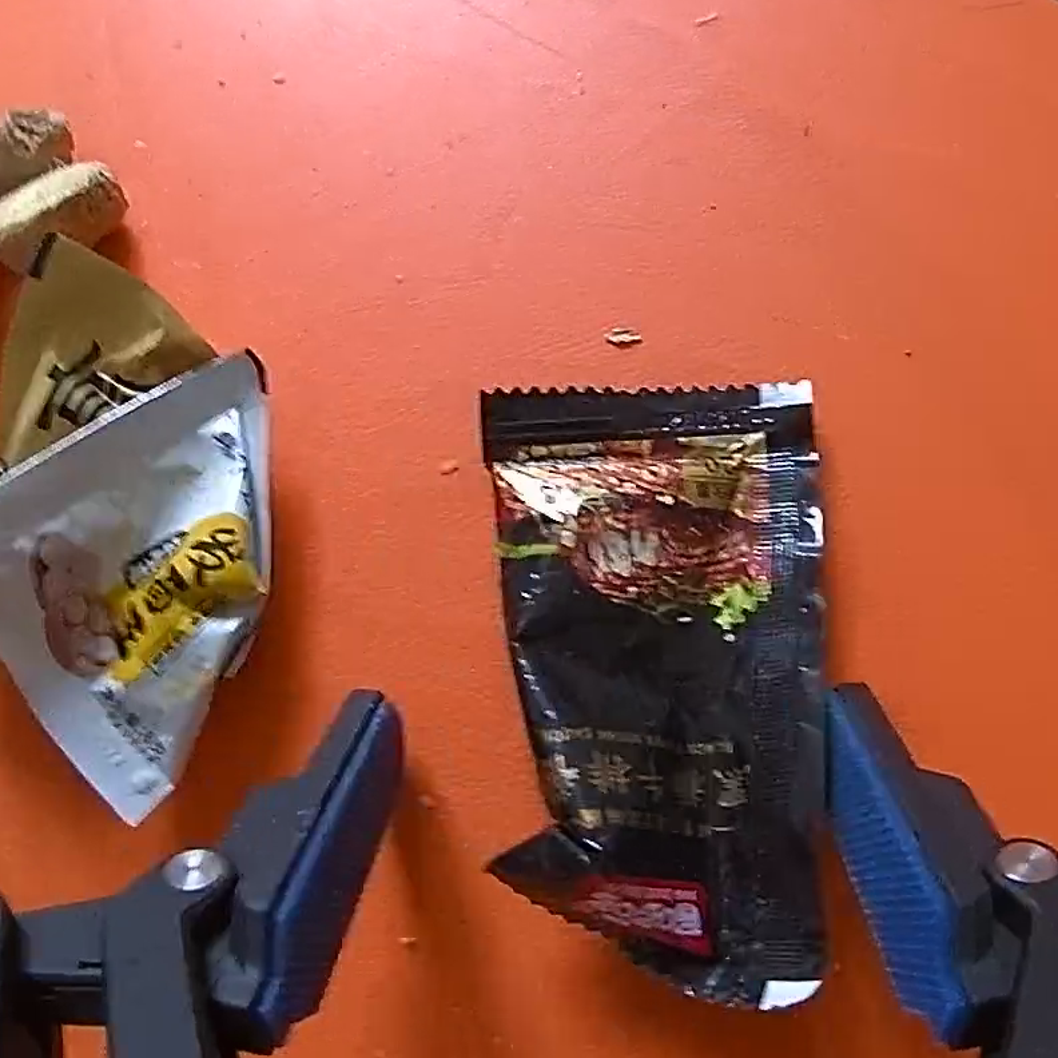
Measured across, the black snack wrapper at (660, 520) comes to 4 centimeters.
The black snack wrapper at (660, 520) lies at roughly 11 centimeters from the camera.
